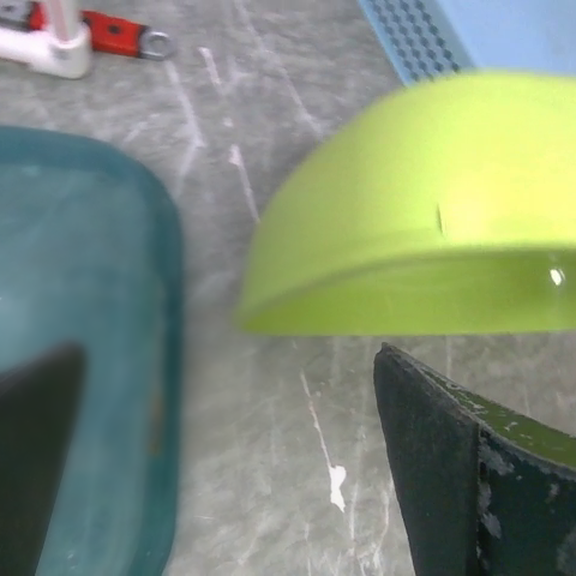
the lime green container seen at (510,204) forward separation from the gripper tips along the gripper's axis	2 inches
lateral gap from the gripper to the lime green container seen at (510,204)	right: 4 inches
